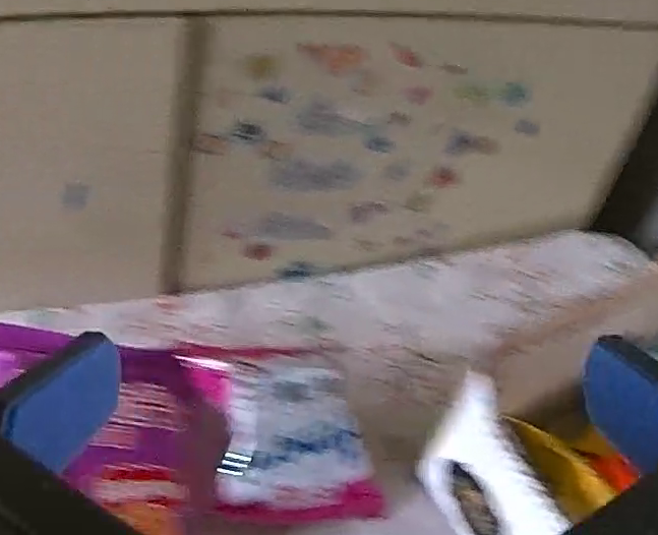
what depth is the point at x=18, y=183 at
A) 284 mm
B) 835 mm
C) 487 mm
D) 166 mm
A

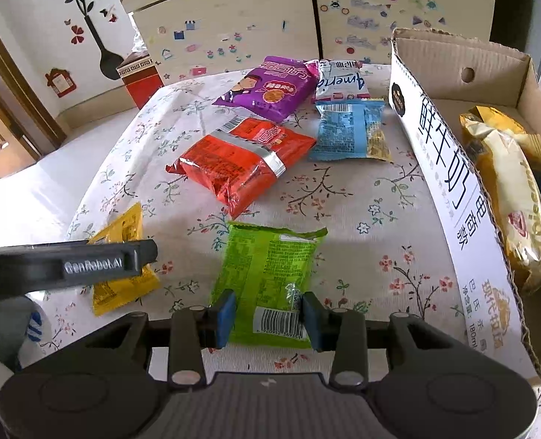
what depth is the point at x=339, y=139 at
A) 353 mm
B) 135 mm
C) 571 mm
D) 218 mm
D

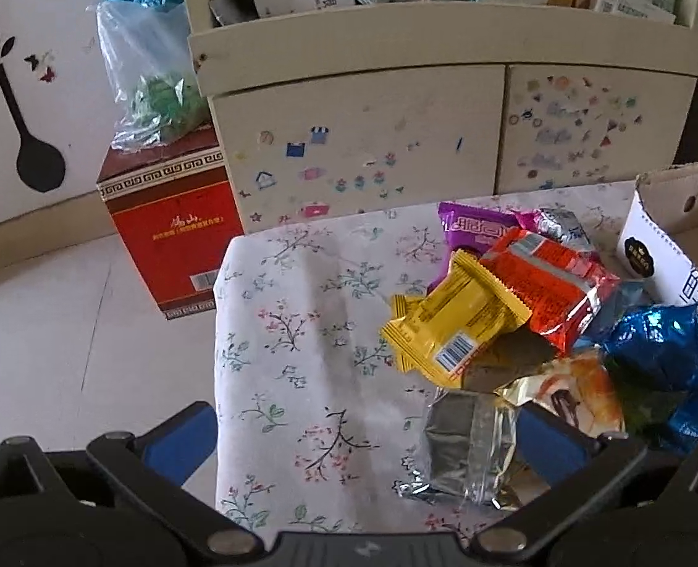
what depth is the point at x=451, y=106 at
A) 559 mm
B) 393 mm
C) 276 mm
B

